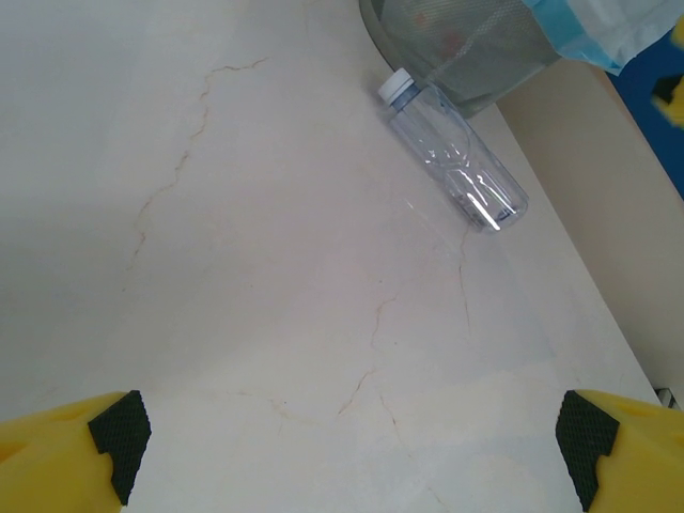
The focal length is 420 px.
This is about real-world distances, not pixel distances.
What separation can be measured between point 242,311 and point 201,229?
54 millimetres

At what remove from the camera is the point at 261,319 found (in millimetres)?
245

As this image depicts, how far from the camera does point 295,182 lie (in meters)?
0.307

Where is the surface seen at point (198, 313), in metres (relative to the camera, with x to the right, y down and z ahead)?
(-0.077, 0.031, 0.224)

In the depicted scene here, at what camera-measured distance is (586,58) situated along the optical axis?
400mm

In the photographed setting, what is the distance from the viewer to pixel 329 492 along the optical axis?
0.746ft

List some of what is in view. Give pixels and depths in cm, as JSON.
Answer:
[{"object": "bin", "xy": [470, 55], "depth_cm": 42.6}]

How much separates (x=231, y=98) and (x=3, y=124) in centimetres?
13.9

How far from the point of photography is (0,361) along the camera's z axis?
0.167m

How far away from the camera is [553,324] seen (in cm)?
45.4

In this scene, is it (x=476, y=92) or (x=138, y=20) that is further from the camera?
(x=476, y=92)

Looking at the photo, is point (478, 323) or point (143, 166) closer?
point (143, 166)

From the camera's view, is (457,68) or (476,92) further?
(476,92)

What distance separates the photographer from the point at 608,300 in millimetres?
607

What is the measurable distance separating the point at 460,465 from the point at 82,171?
298mm

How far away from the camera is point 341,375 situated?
26.3 cm

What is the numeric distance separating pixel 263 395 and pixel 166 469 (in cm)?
5.8

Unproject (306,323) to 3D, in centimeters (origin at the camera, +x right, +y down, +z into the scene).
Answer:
(-2.3, 4.2, 26.3)
